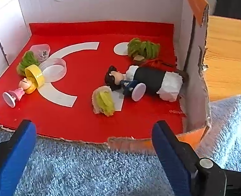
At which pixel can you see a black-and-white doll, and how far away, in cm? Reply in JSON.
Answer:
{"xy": [145, 80], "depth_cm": 21.6}

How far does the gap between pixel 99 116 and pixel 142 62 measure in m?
0.090

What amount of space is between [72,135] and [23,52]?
0.654 feet

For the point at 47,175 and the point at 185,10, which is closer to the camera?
the point at 47,175

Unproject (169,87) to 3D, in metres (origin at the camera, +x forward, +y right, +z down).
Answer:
(0.203, 0.052, -0.010)

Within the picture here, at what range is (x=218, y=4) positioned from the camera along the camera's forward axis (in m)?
1.109

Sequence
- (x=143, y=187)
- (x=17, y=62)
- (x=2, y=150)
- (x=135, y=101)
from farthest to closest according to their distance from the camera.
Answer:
(x=17, y=62), (x=135, y=101), (x=143, y=187), (x=2, y=150)

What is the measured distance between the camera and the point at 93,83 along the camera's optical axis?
0.245m

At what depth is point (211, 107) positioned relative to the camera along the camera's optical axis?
208mm

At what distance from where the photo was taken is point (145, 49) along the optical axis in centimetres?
25.0

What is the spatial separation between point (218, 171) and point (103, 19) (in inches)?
11.16

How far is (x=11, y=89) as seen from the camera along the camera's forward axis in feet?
0.780

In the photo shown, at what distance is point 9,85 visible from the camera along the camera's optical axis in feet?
0.800

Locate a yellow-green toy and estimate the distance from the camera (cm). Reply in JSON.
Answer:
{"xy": [104, 100], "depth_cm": 20.3}

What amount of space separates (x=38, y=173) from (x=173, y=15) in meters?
0.274

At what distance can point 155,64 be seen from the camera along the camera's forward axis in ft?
0.784

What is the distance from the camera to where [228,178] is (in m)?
0.074

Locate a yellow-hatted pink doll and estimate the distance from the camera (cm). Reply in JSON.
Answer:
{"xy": [26, 85], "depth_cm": 22.2}

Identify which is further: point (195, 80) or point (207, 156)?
point (195, 80)

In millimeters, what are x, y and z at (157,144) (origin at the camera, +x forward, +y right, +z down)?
(110, 22, 27)
